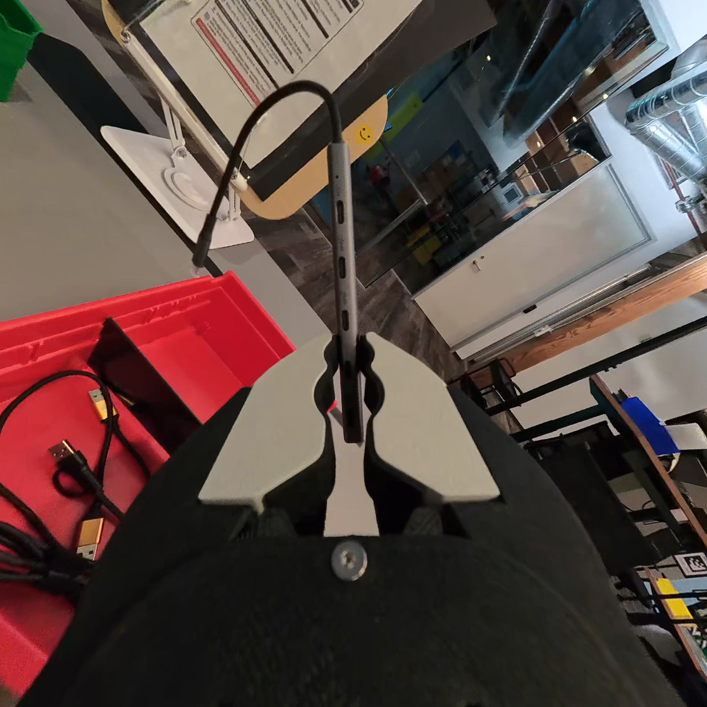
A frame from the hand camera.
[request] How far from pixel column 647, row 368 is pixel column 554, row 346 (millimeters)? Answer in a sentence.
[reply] The segment joining pixel column 554, row 346 and pixel column 647, row 368 has a length of 2911 mm.
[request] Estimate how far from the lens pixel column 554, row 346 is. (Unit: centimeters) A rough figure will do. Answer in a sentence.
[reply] Along the camera's viewing axis, pixel column 554, row 346 is 257 cm out.
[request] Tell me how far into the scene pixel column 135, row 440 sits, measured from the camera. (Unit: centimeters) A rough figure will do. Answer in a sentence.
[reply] The camera sees pixel column 135, row 440 at a depth of 29 cm.
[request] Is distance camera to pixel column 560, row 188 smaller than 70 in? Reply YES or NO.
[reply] NO
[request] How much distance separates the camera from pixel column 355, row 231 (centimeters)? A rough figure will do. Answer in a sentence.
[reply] The range from the camera to pixel column 355, row 231 is 374 cm.
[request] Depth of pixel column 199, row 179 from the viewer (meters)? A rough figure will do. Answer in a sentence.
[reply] The z-distance from the camera to pixel column 199, row 179 is 0.56 m.
